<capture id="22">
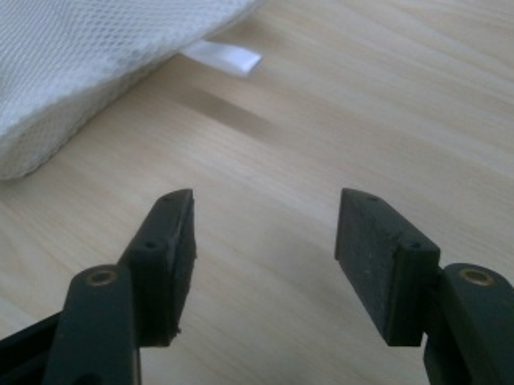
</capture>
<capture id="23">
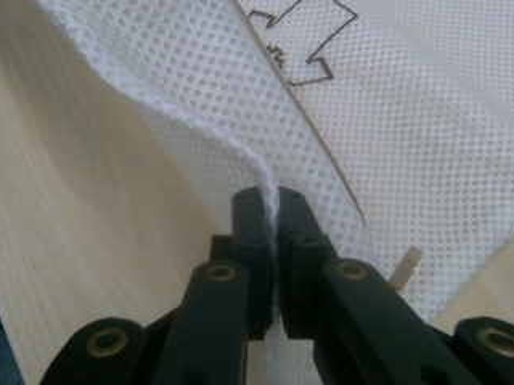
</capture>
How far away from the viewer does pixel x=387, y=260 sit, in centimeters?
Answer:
16
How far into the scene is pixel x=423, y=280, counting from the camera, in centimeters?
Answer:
16
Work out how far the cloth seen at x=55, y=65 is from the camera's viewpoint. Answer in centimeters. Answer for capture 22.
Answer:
17
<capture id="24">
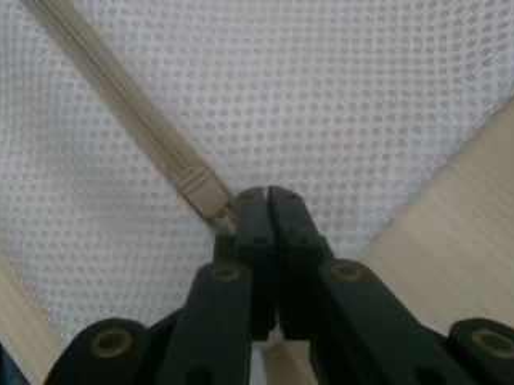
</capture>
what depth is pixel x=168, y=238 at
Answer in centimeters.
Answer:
10
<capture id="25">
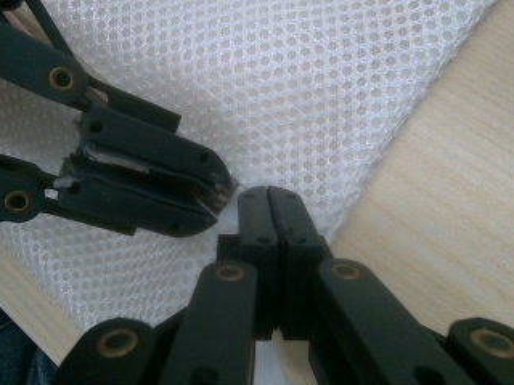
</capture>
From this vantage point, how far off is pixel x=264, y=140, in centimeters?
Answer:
11
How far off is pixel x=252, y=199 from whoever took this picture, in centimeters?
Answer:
9
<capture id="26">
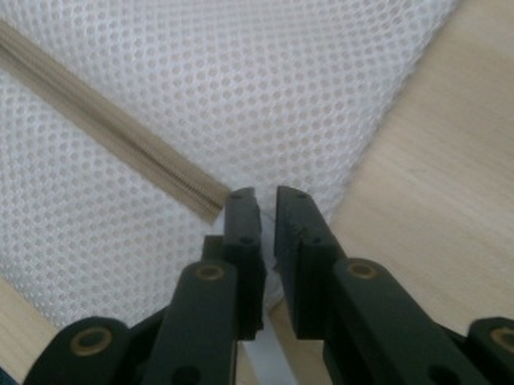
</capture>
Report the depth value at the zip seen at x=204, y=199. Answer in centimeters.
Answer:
10
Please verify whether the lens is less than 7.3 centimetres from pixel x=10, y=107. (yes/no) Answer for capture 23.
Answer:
no
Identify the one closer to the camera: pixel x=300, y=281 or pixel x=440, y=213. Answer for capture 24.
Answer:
pixel x=300, y=281
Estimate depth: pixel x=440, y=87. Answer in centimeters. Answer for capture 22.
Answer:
16
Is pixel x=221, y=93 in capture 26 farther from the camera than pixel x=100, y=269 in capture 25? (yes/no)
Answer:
no
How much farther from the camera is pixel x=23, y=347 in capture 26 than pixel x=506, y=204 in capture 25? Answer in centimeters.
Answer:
2
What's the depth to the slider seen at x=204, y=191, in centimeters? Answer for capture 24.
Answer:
10
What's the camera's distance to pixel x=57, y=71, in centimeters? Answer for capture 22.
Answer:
17
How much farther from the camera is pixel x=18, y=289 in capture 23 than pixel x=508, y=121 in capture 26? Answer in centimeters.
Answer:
3
